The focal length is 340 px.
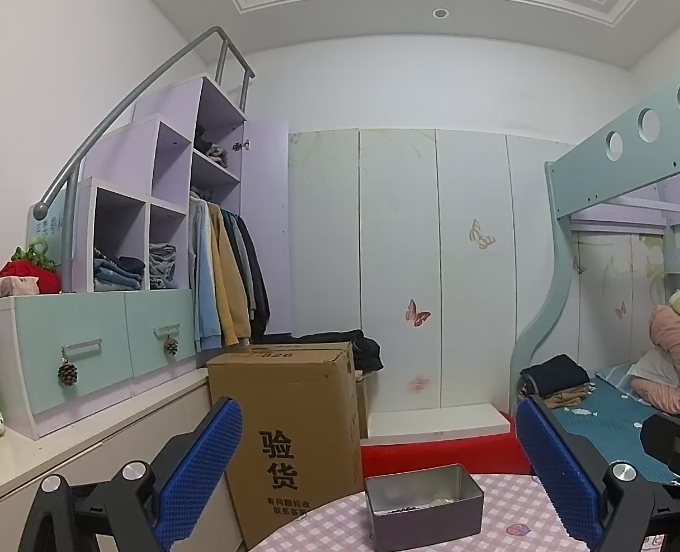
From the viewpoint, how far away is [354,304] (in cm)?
172.4

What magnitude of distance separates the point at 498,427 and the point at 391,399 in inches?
22.75

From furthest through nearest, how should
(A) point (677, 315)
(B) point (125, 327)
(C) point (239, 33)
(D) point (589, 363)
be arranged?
1. (C) point (239, 33)
2. (D) point (589, 363)
3. (A) point (677, 315)
4. (B) point (125, 327)

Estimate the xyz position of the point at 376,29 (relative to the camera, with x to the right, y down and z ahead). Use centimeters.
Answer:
(16.7, -154.4, 174.8)

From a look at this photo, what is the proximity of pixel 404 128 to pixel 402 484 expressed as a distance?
1726mm

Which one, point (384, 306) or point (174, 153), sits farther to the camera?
point (384, 306)

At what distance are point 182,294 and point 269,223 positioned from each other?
2.258 ft

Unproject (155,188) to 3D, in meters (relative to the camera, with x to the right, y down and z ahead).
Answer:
(-0.755, -0.365, 1.236)

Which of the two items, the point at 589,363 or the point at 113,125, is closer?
the point at 113,125

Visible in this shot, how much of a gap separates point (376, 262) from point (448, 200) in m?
0.490

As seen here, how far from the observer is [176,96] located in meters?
1.253

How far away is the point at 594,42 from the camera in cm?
144.9

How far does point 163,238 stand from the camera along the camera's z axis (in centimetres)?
120.7

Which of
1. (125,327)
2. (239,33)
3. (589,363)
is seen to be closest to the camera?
(125,327)

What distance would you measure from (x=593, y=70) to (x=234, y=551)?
3367 mm

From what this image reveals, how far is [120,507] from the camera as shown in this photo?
56 mm

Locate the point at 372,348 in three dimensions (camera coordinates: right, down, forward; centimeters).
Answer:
(13.8, 31.5, 148.2)

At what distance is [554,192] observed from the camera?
155.1 centimetres

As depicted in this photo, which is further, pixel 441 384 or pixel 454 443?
pixel 441 384

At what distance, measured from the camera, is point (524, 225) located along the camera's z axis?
1.623 meters

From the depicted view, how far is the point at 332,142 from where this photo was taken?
1778 mm

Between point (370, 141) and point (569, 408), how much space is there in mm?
1670

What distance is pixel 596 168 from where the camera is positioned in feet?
3.665
